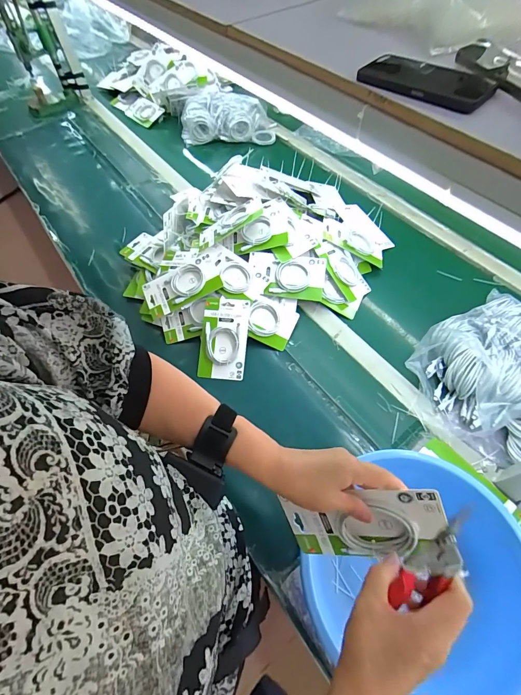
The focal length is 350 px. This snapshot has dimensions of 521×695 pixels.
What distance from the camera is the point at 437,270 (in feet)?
3.07

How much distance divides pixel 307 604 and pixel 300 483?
323 mm

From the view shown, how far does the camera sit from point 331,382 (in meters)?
0.75

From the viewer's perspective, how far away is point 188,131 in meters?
1.32

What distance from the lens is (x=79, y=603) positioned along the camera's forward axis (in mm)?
169

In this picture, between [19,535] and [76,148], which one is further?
[76,148]

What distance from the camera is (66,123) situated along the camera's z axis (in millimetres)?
1398

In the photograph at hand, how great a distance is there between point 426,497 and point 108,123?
1.69 meters

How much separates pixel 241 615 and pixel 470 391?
0.57 metres

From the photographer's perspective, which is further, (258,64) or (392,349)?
(392,349)

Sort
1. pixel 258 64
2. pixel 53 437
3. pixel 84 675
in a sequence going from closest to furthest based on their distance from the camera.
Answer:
pixel 84 675
pixel 53 437
pixel 258 64

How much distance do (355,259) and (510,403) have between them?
48.0 centimetres

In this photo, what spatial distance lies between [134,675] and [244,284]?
28.13 inches

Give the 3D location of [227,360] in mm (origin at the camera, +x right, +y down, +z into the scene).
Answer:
(-74, 28, 770)

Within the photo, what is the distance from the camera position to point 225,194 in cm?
92.1

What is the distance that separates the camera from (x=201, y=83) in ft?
4.90

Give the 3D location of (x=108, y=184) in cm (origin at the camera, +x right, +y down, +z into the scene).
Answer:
(-54.8, -58.6, 125.3)

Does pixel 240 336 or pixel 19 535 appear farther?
pixel 240 336

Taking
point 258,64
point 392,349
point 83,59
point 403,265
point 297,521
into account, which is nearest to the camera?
point 297,521

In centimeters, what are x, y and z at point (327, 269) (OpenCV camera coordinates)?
(16.3, -19.0, 85.2)

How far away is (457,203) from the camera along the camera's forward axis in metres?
0.47

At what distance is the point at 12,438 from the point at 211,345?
0.60 meters

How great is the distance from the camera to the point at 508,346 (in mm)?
684
